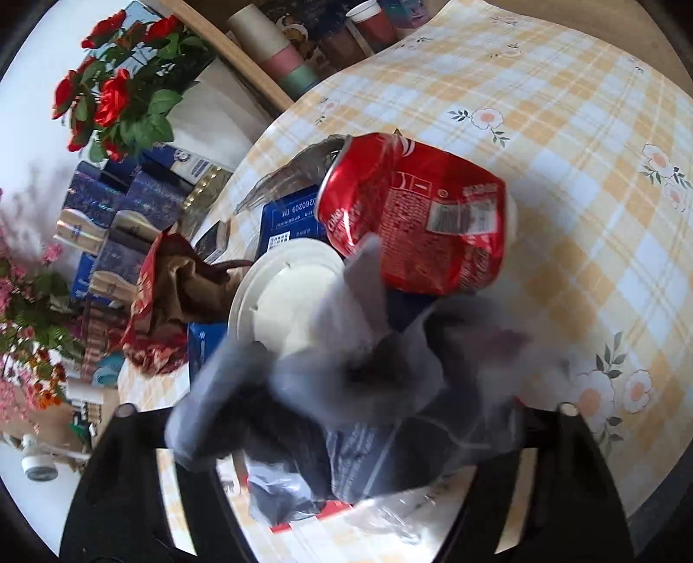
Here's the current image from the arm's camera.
- From the camera's point of view, is the spot at (160,281) or the spot at (352,84) farther away?
- the spot at (352,84)
- Please report the distance between the lens and the spot at (207,350). Report lengths in centimeters. No need to be exact.
- 16 centimeters
- camera to the spot at (414,75) longer than camera to the spot at (464,182)? Yes or no?
- yes
- How do the spot at (445,143) and the spot at (548,233) compare, which is closer to the camera?
- the spot at (548,233)
